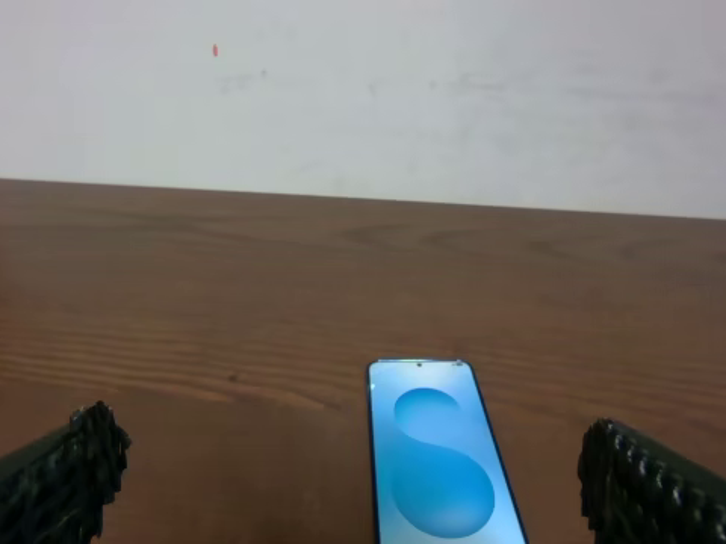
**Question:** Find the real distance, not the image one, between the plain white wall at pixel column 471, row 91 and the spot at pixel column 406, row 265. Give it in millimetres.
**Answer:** 222 mm

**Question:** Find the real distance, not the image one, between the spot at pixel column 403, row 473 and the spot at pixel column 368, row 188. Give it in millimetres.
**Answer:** 405 mm

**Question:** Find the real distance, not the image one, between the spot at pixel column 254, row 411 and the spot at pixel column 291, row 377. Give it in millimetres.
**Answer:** 38 mm

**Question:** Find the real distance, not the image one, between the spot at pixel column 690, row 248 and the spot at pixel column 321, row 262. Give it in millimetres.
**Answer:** 405 mm

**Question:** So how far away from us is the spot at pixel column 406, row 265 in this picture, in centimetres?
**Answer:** 48.4 cm

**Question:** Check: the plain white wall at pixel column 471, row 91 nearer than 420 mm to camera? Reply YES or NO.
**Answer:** NO

